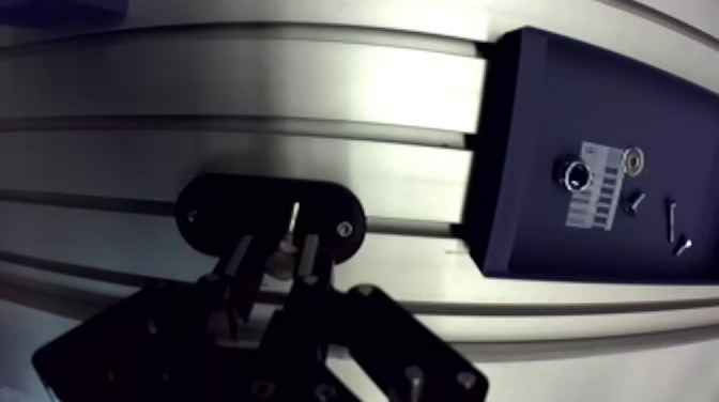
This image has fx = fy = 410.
Of point x=171, y=58 and point x=559, y=285, which one is farther from the camera? Tell me briefly. Answer: It would be point x=559, y=285.
how far is it point x=640, y=25 to point x=91, y=225
Tell me briefly. Answer: Straight line: 36.5 cm.
Compute the depth of point x=91, y=225 in camera coordinates. Tell me briefly. Answer: It's roughly 22.1 cm from the lens.
how far away is point x=674, y=94 from the camera in this shot
Tell me briefly. Answer: Close to 19.5 cm.
How far from the camera would you say point x=592, y=36 is? Tell me briefly. Answer: 19.1 cm from the camera.
